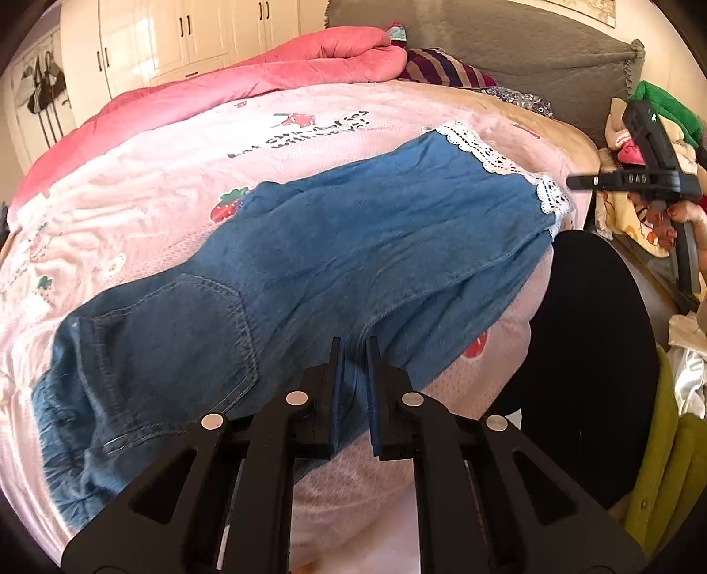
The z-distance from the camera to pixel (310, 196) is 196mm.
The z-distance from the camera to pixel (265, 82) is 591mm.
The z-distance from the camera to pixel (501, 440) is 56mm.
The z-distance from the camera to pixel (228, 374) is 131mm.
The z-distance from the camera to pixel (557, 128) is 601mm.
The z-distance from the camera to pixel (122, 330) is 126mm.
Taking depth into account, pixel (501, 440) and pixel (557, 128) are 1009mm apart.
